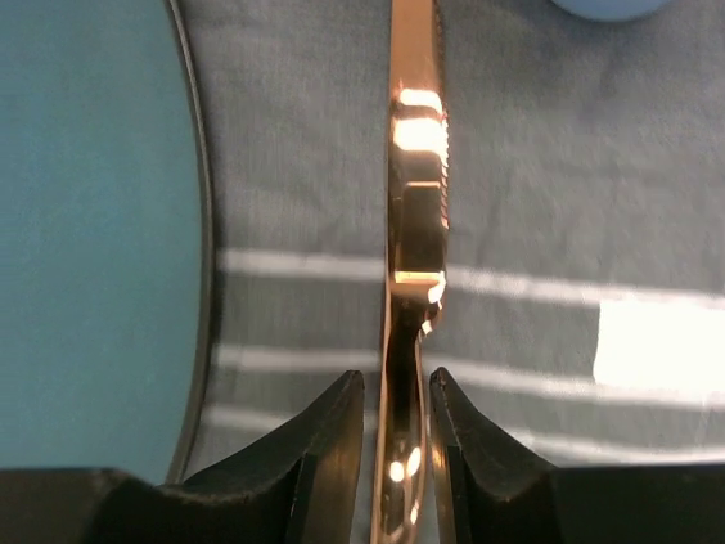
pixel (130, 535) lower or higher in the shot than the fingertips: lower
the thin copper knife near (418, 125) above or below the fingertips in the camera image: above
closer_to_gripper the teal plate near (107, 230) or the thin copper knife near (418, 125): the thin copper knife
